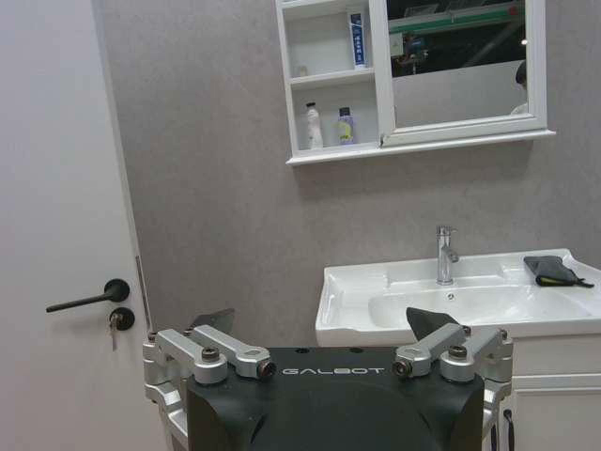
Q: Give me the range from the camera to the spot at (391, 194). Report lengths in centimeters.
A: 33cm
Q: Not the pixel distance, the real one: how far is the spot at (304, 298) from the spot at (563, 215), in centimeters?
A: 24cm
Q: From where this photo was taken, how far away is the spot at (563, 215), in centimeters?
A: 32cm
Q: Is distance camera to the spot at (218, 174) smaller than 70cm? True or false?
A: true
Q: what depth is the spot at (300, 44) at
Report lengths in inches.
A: 12in
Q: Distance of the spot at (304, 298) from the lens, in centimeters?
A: 35cm
